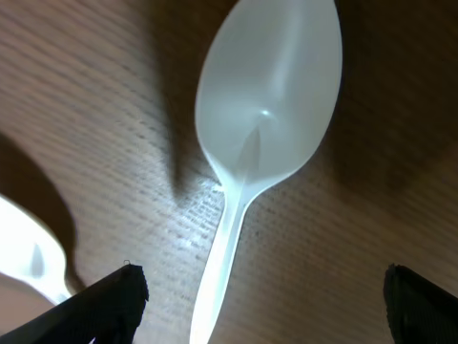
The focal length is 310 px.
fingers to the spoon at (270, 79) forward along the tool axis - 0.020 m
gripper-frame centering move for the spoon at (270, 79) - 0.003 m to the right, then 0.057 m up
